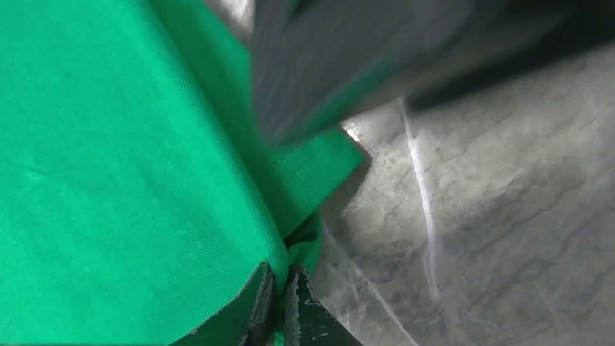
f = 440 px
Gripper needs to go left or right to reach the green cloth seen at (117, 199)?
left
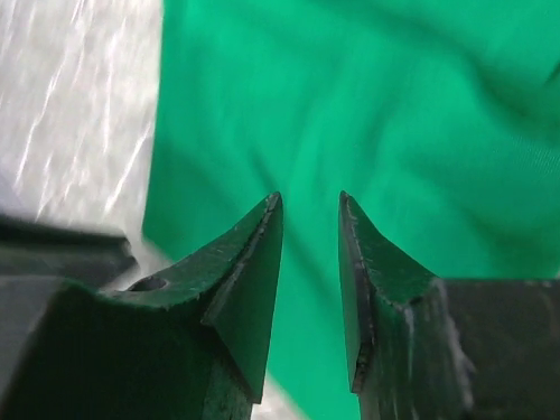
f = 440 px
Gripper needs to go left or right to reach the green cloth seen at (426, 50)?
right
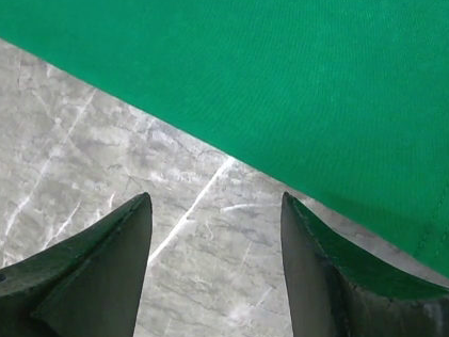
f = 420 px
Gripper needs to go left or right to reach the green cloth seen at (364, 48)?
right
